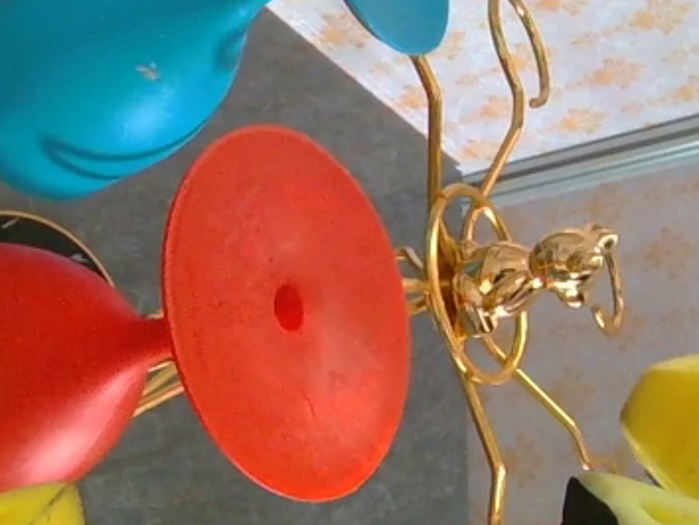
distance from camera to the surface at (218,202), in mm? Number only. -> 144
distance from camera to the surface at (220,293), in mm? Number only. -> 140
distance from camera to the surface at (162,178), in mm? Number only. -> 549
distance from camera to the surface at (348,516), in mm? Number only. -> 664
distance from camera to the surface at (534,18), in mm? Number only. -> 710
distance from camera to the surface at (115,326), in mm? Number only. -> 188
